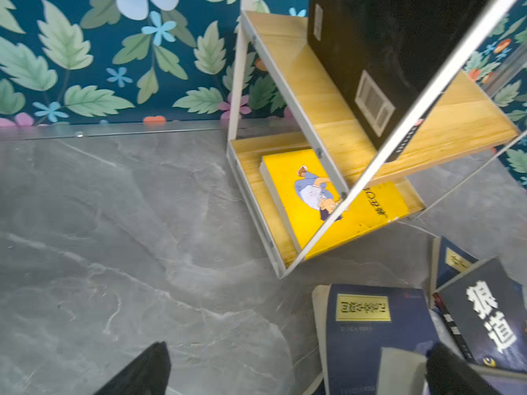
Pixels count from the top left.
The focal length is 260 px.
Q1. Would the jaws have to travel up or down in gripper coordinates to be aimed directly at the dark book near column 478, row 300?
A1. For pointing at the dark book near column 478, row 300, the required vertical shift in the gripper frame is down.

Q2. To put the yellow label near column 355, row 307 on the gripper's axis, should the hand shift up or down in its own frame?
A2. In the gripper's frame, the vertical direction toward the yellow label near column 355, row 307 is down.

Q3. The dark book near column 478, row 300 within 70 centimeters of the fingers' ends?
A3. Yes

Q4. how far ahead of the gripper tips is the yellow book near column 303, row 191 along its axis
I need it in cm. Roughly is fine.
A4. The fingertips would draw level with the yellow book near column 303, row 191 after a forward move of 28 centimeters.

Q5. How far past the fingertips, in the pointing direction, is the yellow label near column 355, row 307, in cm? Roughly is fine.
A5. The gripper's remaining advance to be level with the yellow label near column 355, row 307 is 19 centimeters.

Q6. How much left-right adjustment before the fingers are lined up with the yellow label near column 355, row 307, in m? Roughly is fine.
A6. The lateral shift required before the jaws line up with the yellow label near column 355, row 307 is 0.08 meters to the right.

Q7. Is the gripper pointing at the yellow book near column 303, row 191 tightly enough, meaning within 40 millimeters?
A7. No

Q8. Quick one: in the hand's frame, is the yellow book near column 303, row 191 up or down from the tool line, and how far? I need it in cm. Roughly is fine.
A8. The TCP, moving up or down in the gripper's own frame to center on the yellow book near column 303, row 191, needs to go 6 centimeters down.

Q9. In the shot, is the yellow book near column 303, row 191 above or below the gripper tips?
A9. In the shot, the yellow book near column 303, row 191 is above the gripper tips.

